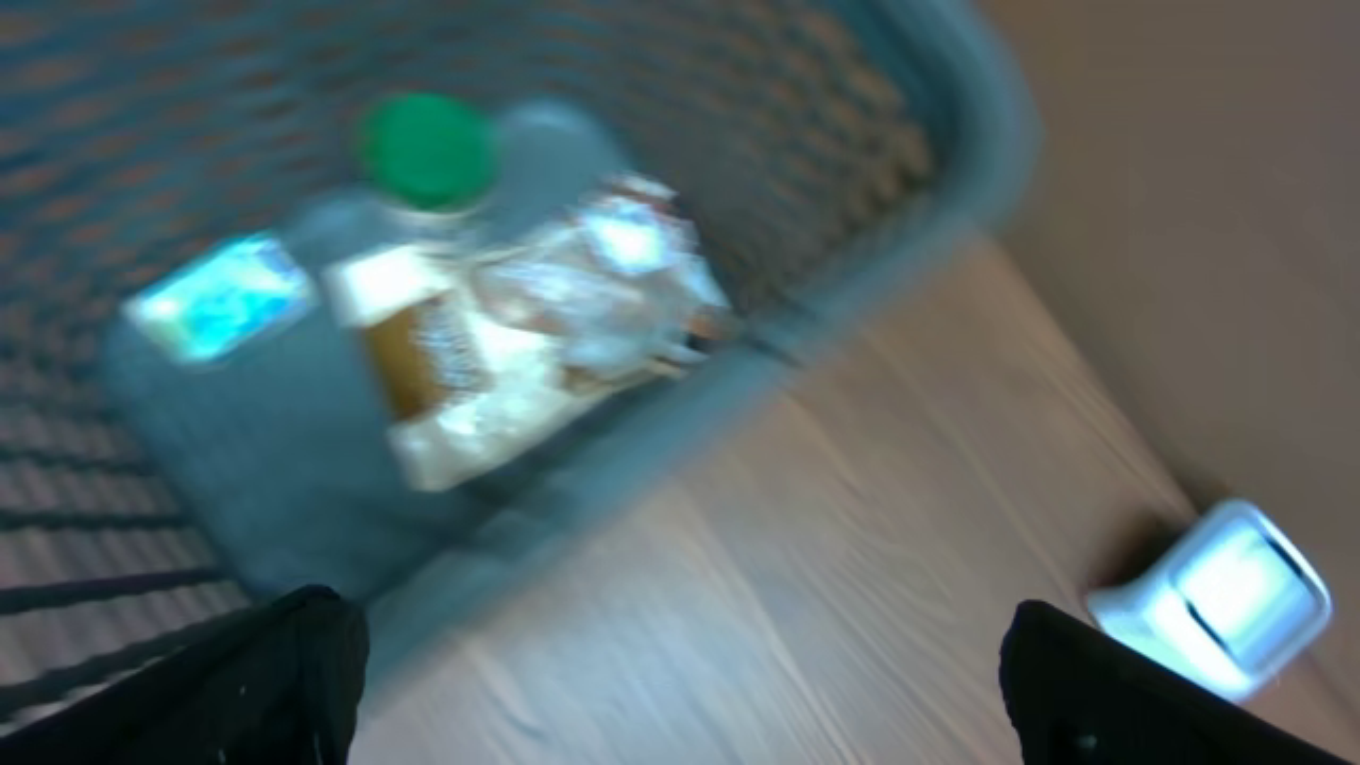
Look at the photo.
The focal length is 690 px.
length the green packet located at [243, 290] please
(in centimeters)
close to 9.2 cm
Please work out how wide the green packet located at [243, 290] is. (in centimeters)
5.5 cm or so.
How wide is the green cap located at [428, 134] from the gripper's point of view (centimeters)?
Best guess: 7.0 cm.
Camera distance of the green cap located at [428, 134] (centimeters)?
Close to 38.7 cm.
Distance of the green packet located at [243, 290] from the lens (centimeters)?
The camera is 39.9 cm from the green packet located at [243, 290].
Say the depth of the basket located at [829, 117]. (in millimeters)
The camera is 351 mm from the basket located at [829, 117].
